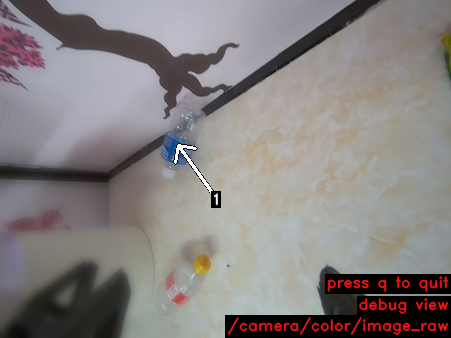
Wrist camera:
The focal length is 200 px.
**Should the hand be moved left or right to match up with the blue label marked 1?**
left

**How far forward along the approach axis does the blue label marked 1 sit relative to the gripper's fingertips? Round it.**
32 cm

